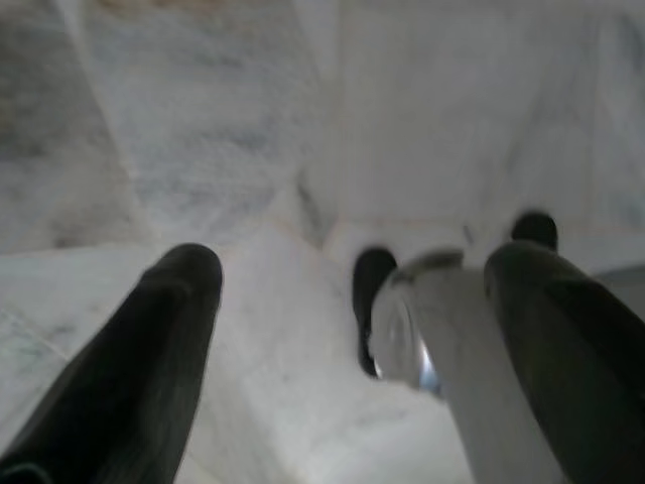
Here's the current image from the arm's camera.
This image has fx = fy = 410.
The point at (x=448, y=153) sits 59 cm from the camera.
Measured from the camera, the point at (x=329, y=59) is 57 cm away.
From the point at (x=13, y=315) to the point at (x=188, y=42) it is 46 cm.
Looking through the camera, the point at (x=616, y=217) is about 60 cm away.
The distance from the camera to the point at (x=188, y=42) is 56 cm.
From the viewpoint of this photo, the point at (x=121, y=193) is 58 cm away.
The estimated depth of the point at (x=280, y=313) from the camera is 60 cm.
The point at (x=13, y=315) sits 59 cm from the camera.
